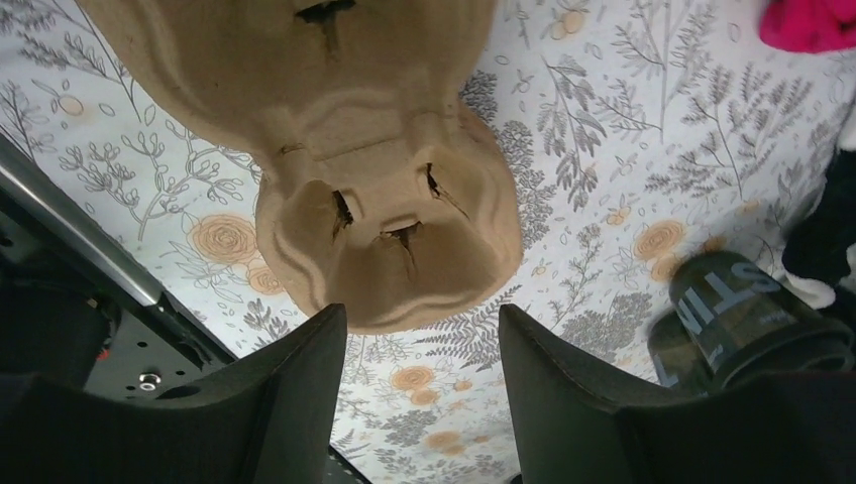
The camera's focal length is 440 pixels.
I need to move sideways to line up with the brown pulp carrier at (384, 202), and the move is 20 millimeters left.
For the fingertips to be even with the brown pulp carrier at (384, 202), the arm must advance 68 millimeters.
